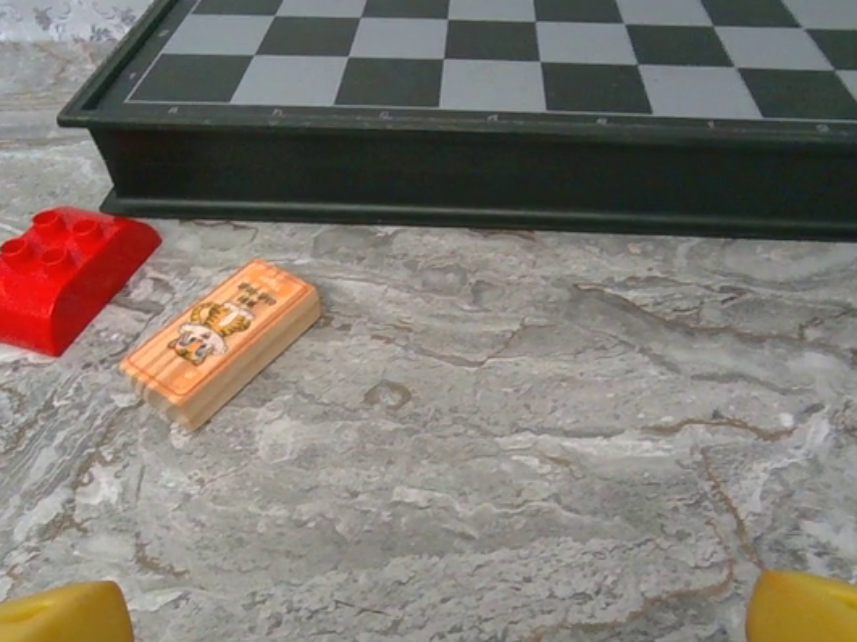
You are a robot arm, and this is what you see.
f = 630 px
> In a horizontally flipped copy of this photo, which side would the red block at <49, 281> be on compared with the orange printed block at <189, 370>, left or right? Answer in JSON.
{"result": "right"}
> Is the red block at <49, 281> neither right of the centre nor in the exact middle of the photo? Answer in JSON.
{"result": "yes"}
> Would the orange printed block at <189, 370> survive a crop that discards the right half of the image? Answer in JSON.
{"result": "yes"}
